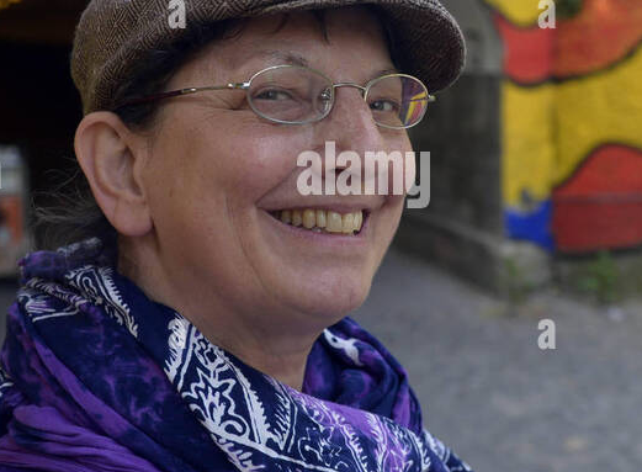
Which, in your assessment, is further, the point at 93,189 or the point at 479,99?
the point at 479,99

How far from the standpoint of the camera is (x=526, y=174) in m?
9.24

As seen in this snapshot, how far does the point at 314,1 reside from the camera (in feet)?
4.22

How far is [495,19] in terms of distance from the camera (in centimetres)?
899

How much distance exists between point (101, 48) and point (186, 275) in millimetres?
326

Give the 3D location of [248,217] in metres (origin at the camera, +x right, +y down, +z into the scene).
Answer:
(-0.09, -0.02, 1.35)

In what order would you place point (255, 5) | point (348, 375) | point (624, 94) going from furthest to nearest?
point (624, 94)
point (348, 375)
point (255, 5)

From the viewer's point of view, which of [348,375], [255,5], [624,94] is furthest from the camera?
[624,94]

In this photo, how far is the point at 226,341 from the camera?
4.68ft

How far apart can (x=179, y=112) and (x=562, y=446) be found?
15.1ft

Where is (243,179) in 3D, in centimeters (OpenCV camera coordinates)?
(-10, -7, 134)

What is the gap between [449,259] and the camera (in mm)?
10214

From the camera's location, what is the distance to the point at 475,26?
360 inches

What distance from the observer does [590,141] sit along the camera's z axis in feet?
29.6

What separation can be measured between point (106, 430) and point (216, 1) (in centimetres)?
54

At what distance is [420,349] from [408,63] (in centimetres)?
627

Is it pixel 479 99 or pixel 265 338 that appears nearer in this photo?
pixel 265 338

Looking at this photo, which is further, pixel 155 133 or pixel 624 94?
pixel 624 94

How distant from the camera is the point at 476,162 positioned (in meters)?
9.61

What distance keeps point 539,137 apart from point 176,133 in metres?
8.24

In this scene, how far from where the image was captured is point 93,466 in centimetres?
121

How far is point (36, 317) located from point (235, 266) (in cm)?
27

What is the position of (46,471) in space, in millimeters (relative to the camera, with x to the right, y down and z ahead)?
(-322, 276, 1230)
